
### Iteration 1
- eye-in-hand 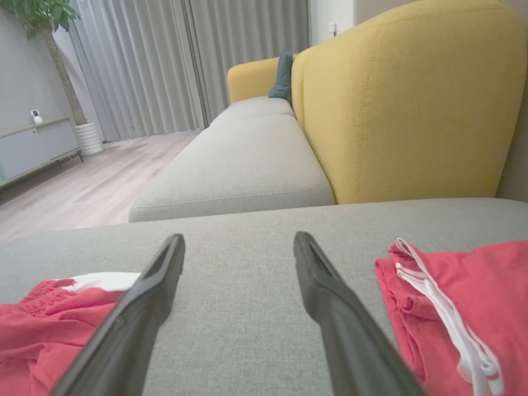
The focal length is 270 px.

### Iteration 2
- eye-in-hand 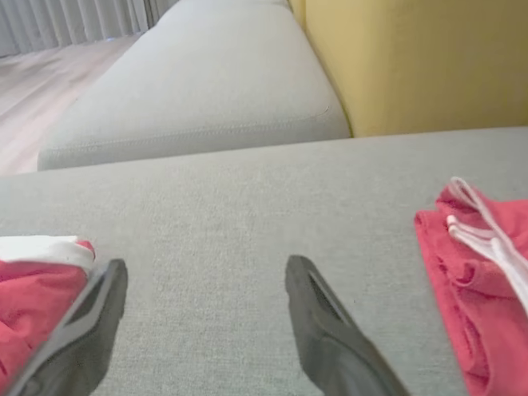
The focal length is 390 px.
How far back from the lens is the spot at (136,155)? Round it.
0.66 m
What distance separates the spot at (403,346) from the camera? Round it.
0.23 m
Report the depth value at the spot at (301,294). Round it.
0.09 m
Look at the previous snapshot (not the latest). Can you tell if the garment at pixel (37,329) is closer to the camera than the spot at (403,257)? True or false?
true
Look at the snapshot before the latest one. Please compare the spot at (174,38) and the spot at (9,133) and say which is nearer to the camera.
the spot at (9,133)
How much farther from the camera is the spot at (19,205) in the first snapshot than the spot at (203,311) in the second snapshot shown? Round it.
1.61 m
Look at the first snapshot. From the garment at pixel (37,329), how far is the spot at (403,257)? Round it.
0.38 m
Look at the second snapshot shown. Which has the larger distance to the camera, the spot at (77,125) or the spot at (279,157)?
the spot at (77,125)
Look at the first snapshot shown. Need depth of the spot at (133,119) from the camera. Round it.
3.82 m
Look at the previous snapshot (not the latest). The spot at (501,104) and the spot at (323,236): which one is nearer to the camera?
the spot at (323,236)
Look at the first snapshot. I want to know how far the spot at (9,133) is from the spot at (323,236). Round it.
2.82 m
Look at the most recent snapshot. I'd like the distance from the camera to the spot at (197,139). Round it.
0.65 m
